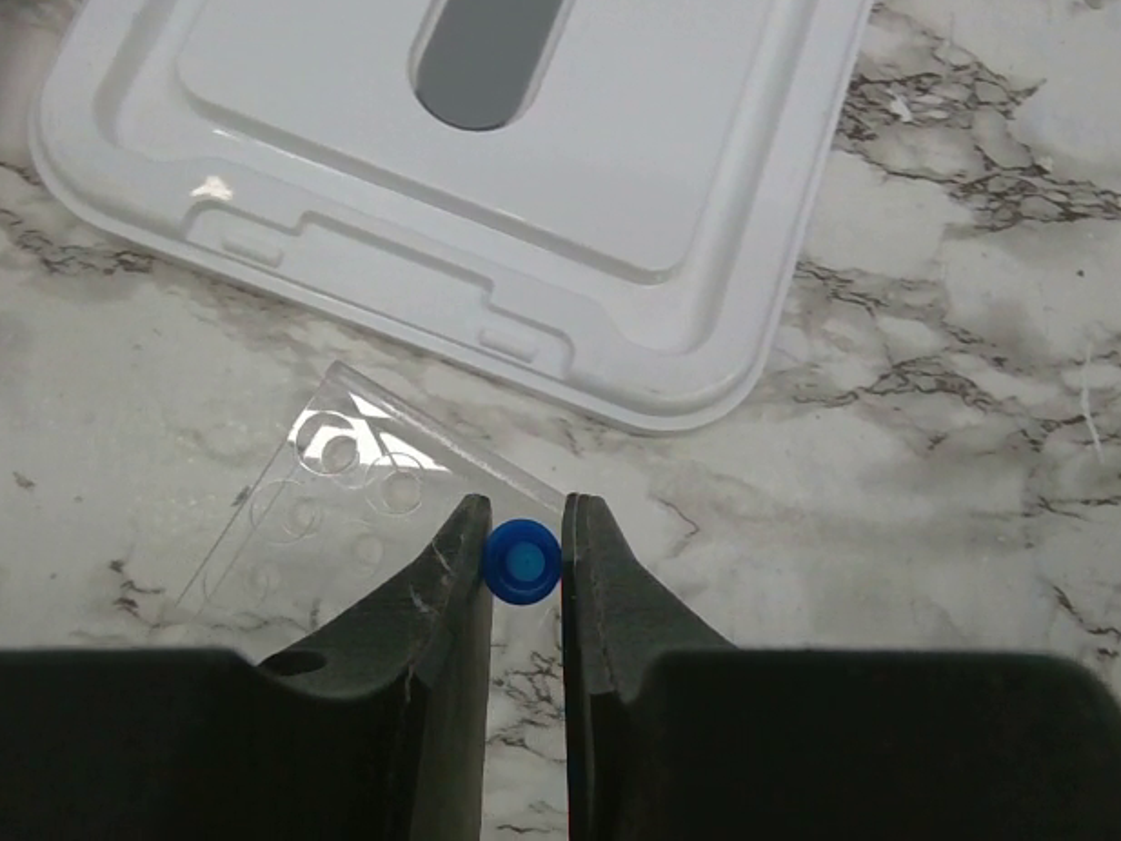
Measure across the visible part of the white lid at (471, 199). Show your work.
True span ~ 21.0 cm
Opposite edges: (62, 199), (811, 199)
Span in the image = 811 - 62 = 749 px
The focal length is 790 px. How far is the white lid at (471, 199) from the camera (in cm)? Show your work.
Depth = focal length * true span / span in the image = 790 * 21.0 / 749 = 22.1 cm
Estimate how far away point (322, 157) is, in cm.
21.7
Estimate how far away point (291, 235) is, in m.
0.212
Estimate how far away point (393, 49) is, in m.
0.222
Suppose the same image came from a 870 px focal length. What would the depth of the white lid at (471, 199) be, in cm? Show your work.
Depth = focal length * true span / span in the image = 870 * 21.0 / 749 = 24.4 cm
